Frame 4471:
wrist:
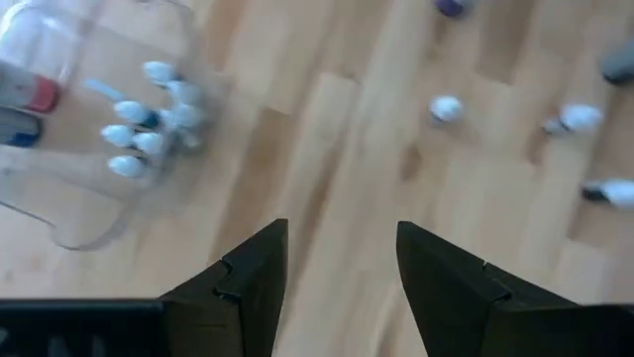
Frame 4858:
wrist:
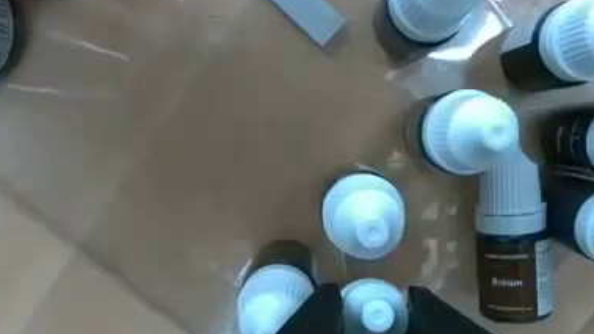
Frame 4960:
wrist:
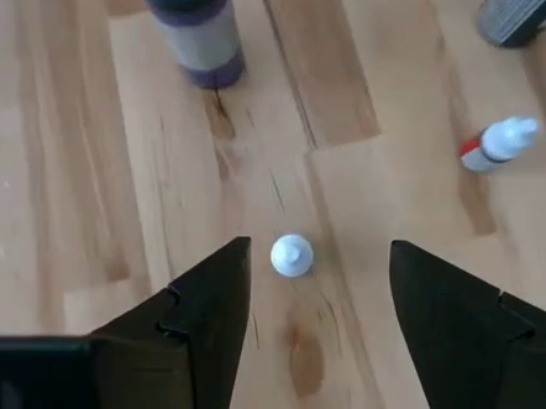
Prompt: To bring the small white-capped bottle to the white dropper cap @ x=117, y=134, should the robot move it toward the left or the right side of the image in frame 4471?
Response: Left

